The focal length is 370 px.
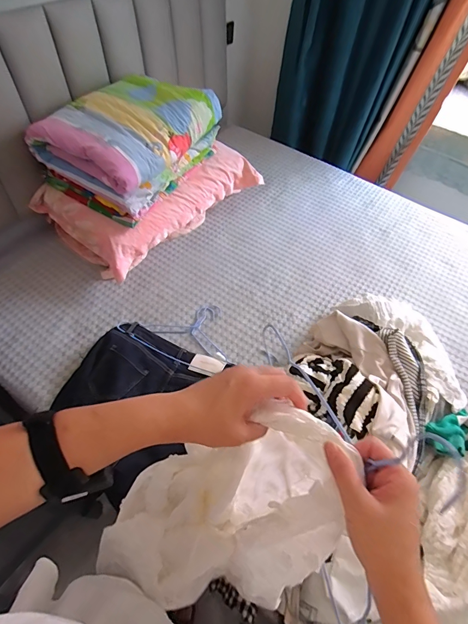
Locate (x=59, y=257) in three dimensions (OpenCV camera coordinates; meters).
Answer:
(-0.549, -0.171, 1.169)

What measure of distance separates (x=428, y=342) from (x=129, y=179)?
88.5 centimetres

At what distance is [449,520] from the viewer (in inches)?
28.66

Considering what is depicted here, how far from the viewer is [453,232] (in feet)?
4.568

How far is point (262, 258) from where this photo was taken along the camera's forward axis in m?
1.292

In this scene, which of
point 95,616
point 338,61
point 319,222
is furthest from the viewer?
point 338,61

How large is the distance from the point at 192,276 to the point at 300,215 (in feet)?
1.675

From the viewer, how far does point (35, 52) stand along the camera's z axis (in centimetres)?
100.7

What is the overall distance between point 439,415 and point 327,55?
1.511 meters

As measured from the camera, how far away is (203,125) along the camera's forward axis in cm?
110.3

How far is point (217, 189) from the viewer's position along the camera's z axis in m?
1.281

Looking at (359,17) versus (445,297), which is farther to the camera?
(359,17)

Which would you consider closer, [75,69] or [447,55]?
[75,69]

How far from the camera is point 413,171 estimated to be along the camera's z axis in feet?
5.841

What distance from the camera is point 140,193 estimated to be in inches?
39.85

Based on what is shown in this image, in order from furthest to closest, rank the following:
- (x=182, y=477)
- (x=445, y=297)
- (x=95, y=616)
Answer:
(x=445, y=297)
(x=182, y=477)
(x=95, y=616)

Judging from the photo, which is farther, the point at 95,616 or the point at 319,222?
the point at 319,222

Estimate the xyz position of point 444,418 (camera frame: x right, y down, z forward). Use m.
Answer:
(0.507, 0.257, 0.892)

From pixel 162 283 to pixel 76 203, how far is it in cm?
34.2

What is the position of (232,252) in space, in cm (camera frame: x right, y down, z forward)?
(-0.5, -20.6, 129.3)

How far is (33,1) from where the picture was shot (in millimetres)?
961

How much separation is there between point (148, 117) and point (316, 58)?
1010 mm

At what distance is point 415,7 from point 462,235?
0.832 metres
